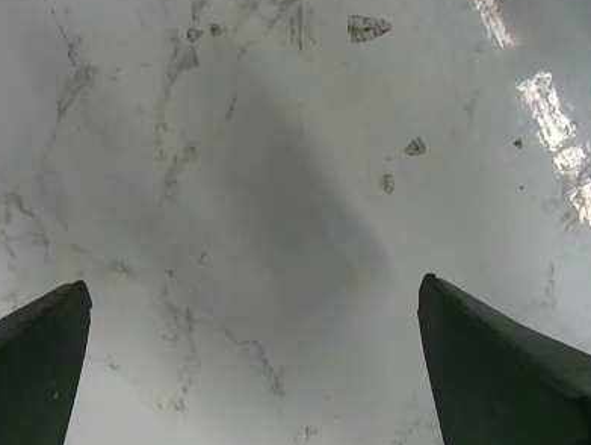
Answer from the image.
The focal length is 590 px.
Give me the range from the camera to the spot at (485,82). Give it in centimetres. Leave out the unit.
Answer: 15.6
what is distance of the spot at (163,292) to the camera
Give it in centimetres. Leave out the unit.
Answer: 17.0
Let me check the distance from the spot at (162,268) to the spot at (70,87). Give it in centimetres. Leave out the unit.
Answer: 5.5
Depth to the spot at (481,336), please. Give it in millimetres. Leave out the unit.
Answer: 110
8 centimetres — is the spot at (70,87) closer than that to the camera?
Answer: no
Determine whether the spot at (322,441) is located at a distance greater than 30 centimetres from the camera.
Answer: no
